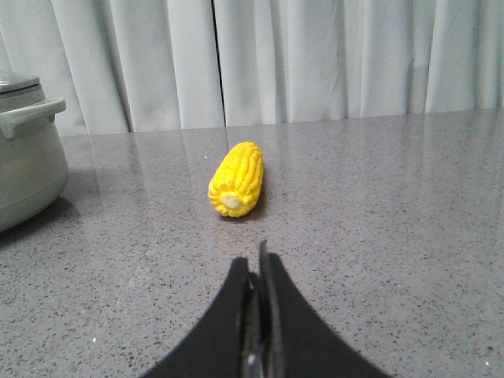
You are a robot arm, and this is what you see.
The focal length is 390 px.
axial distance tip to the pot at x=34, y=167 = 27.2 cm.
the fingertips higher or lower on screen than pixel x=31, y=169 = Lower.
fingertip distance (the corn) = 25.9 cm.
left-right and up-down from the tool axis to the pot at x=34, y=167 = 22.0 cm to the left; 5.5 cm down.
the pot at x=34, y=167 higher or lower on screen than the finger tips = Higher.
